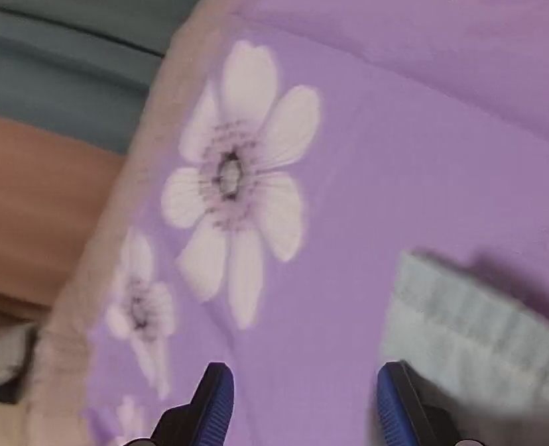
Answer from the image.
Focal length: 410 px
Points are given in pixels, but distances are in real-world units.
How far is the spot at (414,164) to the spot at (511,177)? 6.0 centimetres
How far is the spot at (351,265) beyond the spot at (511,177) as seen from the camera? 8.1 centimetres
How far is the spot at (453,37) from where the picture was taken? 18.2 centimetres
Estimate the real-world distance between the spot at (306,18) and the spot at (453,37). 15.3 centimetres
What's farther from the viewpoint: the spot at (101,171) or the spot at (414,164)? the spot at (101,171)
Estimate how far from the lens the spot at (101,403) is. 70.1 centimetres
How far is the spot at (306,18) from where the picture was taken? 30.2 centimetres
